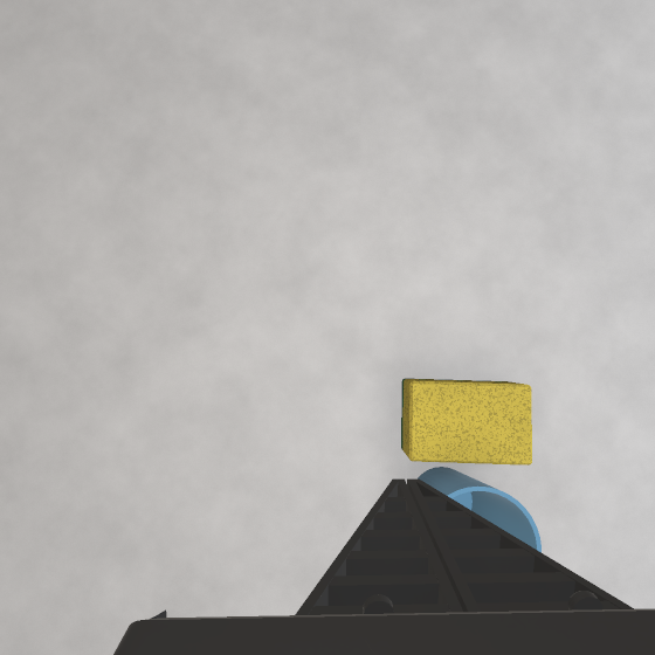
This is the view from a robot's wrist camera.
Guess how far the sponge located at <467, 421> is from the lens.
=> 28.3 centimetres.
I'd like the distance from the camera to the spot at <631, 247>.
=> 32.9 centimetres.
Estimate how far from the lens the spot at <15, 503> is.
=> 31.5 centimetres.
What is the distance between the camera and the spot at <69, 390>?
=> 32.3 centimetres.
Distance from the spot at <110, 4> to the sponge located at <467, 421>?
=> 51.2 centimetres.
